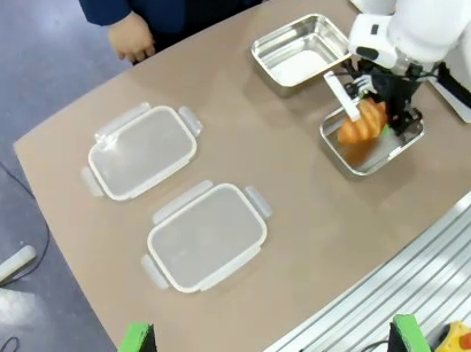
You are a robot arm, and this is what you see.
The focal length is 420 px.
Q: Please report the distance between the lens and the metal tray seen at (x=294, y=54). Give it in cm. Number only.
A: 82.6
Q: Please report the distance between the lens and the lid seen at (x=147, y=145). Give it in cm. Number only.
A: 73.3
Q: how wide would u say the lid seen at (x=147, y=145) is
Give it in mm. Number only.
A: 213
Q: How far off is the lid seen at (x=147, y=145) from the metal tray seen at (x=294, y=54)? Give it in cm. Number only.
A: 35.6
